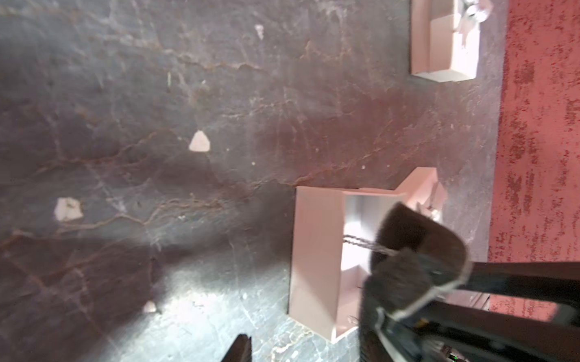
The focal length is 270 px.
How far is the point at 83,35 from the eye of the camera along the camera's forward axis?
9.1cm

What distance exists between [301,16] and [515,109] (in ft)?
1.914

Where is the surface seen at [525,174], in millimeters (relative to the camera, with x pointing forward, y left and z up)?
(516, -468, 13)

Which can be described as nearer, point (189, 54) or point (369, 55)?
point (189, 54)

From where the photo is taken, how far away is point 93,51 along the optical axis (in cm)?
9.3

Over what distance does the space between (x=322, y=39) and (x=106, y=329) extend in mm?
166

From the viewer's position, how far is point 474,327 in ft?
0.249

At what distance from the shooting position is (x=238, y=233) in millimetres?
133

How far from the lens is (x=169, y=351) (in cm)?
11.3

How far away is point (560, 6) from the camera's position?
47.8 centimetres

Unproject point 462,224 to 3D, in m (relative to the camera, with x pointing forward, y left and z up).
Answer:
(0.392, -0.259, -0.062)

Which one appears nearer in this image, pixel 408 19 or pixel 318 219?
pixel 318 219

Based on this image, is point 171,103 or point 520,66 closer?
point 171,103

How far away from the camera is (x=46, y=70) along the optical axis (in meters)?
0.086

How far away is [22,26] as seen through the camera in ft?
0.270

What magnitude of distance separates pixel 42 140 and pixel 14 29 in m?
0.028

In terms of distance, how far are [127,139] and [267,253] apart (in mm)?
81

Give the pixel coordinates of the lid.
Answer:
[420, 186]
